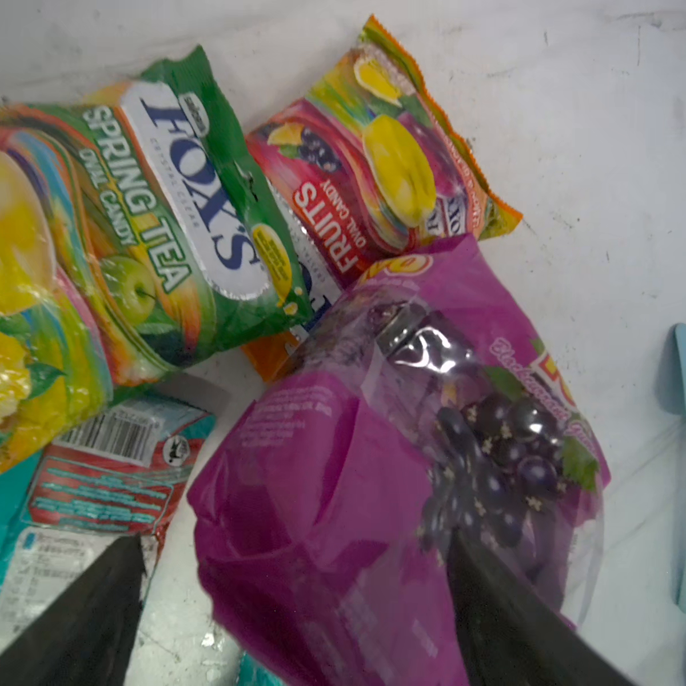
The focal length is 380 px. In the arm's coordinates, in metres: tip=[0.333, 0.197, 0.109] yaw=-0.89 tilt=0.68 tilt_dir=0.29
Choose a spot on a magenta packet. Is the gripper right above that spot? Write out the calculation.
Magenta packet: at (313, 463)
Where the gripper would land: (294, 553)
Error right in the picture ~ 0.007 m
Error up in the picture ~ 0.019 m
Picture right, in the arm's axes = (cos(yaw), sin(yaw)) = (cos(-0.89), sin(-0.89)) = (0.629, -0.777)
Picture up, in the arm's axes = (-sin(yaw), cos(yaw)) = (0.777, 0.629)
Move = error right * picture right + error up * picture up = 0.007 * (0.629, -0.777) + 0.019 * (0.777, 0.629) = (0.019, 0.007) m
Goal = tip + move = (0.333, 0.197) + (0.019, 0.007) = (0.352, 0.204) m
Length of the move = sqrt(0.019**2 + 0.007**2) = 0.02025 m
Lined up (within 0.02 m)? 0.02025 >= 0.02, so no
